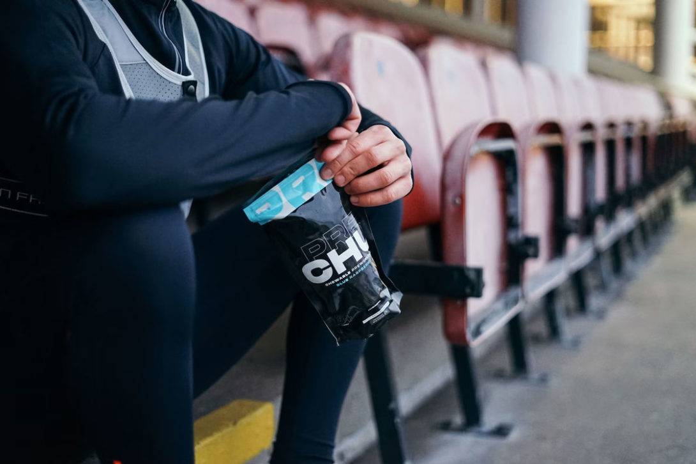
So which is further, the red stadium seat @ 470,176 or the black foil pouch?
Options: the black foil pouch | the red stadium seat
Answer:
the red stadium seat
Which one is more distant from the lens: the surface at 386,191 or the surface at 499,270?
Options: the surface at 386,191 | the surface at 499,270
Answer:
the surface at 499,270
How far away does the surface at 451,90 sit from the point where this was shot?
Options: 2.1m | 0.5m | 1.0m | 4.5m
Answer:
2.1m
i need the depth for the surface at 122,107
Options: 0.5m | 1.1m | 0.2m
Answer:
1.1m
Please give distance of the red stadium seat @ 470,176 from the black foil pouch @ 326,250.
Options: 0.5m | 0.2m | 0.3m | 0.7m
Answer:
0.7m
